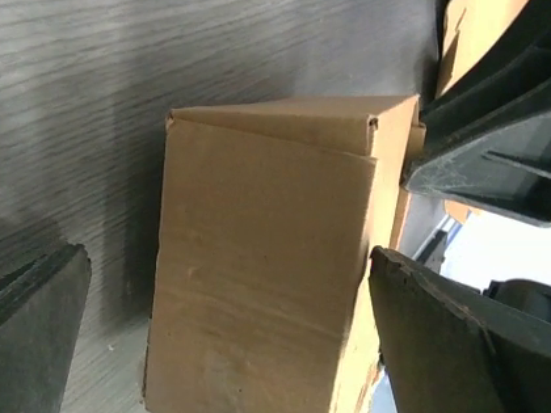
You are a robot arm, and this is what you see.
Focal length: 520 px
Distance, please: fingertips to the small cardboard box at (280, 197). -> 0.024 m
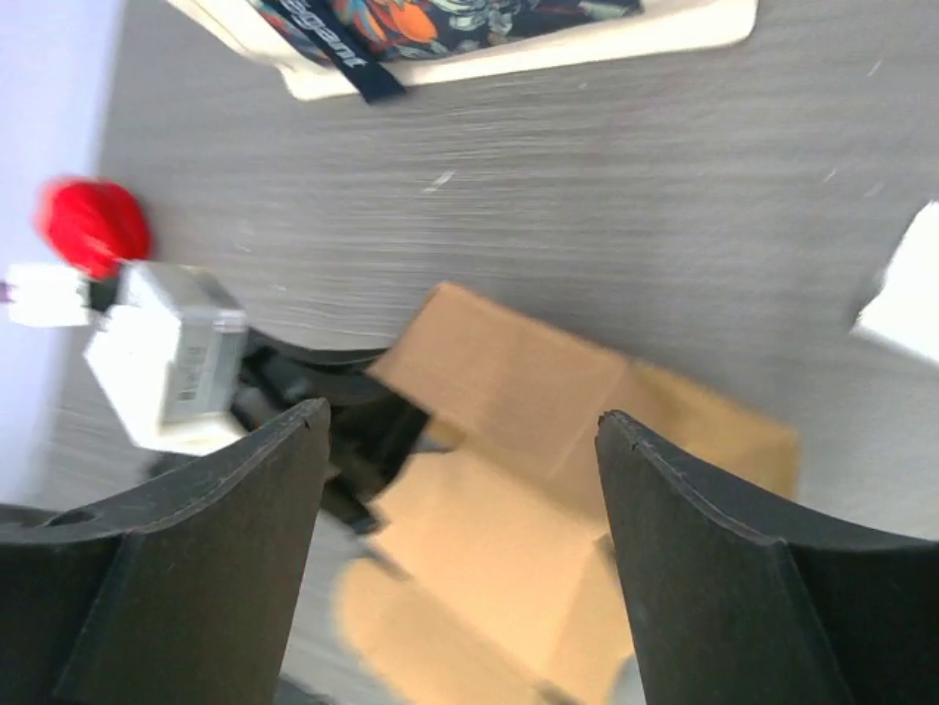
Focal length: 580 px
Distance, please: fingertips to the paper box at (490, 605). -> 0.245 m
